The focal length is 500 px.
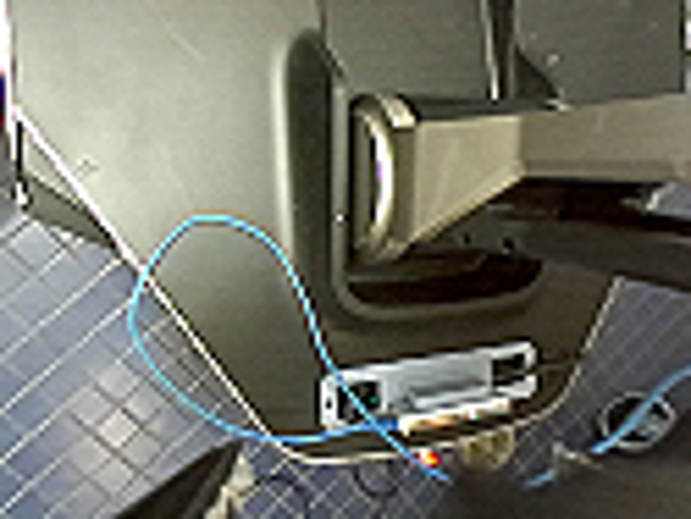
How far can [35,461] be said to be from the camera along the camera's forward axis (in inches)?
24.15

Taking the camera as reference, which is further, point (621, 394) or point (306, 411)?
point (621, 394)

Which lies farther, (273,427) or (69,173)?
(273,427)

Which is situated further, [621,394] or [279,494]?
[621,394]

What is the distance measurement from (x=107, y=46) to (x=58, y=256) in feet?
1.162

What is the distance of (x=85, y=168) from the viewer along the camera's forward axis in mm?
328

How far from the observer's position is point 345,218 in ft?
1.224

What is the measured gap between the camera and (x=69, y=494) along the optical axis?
2.086 ft

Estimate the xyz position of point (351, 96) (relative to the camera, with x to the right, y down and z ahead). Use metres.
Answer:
(0.004, -0.142, 0.439)

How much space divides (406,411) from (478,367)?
0.291ft

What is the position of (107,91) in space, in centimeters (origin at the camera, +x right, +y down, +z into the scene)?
(-16.5, -11.7, 33.3)

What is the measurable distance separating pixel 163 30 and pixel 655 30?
501 mm

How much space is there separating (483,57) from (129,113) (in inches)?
13.18

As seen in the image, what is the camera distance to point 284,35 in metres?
0.386

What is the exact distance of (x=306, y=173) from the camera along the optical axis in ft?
1.248

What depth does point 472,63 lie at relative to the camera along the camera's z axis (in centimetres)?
48.9

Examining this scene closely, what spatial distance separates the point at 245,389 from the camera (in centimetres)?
38.1

